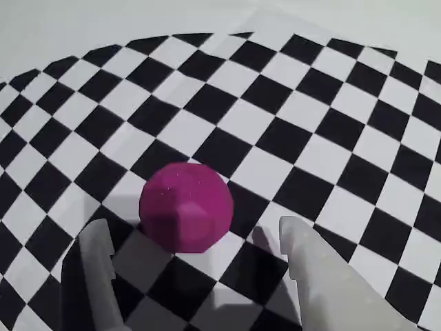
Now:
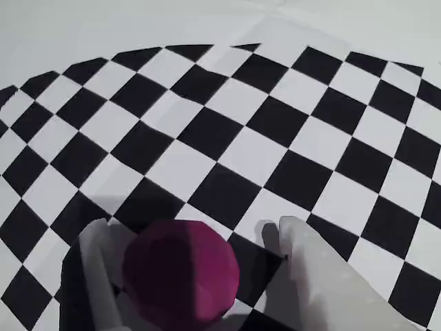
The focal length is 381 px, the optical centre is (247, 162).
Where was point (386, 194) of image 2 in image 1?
[359, 153]
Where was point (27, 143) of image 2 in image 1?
[52, 116]
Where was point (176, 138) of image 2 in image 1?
[182, 108]
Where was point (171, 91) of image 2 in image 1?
[178, 71]
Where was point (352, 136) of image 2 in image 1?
[331, 107]
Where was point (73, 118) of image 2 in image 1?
[93, 94]
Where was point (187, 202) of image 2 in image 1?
[192, 156]
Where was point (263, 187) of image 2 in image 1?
[254, 145]
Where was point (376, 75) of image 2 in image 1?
[353, 57]
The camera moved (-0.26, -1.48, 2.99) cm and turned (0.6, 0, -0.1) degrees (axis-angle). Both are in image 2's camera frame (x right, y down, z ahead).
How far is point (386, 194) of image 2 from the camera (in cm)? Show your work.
Same point in image 1: (359, 153)
Lens distortion: too large to triangulate
Depth ≈ 13.8 cm
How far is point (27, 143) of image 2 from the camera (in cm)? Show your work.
Same point in image 1: (52, 116)
Lens distortion: too large to triangulate
Depth ≈ 14.8 cm
